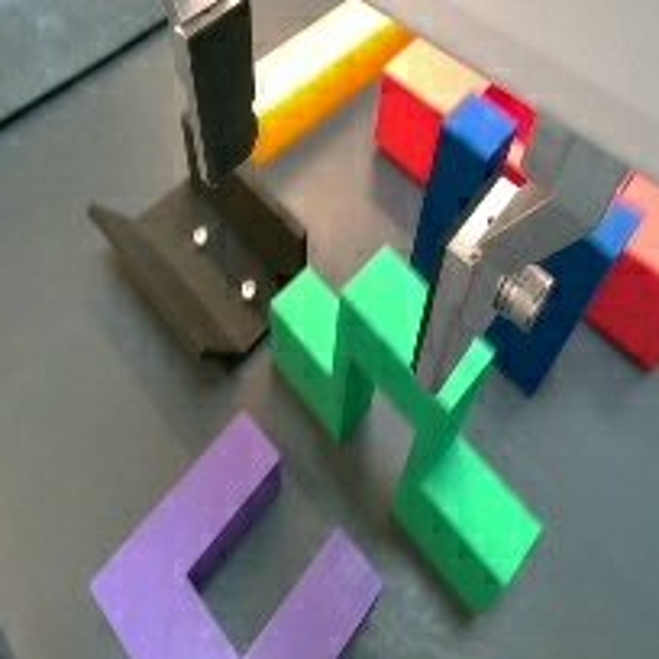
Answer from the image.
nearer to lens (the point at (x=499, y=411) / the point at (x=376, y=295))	the point at (x=376, y=295)
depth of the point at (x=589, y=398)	13 in
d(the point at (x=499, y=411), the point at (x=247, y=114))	8 in
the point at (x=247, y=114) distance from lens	7 in
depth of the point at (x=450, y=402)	8 in
